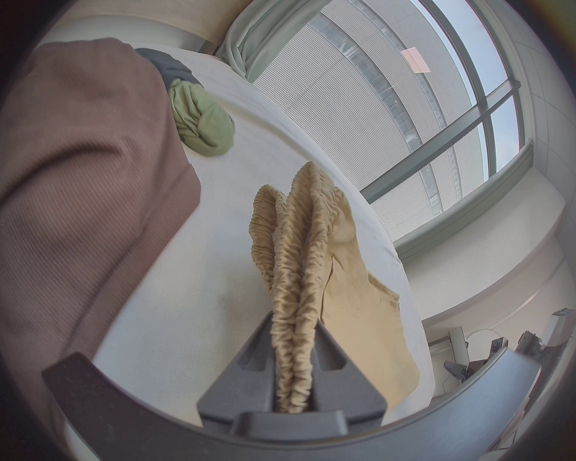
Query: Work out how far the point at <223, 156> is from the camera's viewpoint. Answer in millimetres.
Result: around 186 mm
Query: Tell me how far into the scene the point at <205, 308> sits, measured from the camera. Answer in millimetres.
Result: around 92 mm
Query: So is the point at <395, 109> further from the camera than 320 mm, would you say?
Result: yes
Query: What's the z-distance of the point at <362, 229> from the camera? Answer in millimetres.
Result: around 513 mm
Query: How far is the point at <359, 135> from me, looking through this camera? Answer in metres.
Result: around 1.010 m
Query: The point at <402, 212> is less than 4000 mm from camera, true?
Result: yes
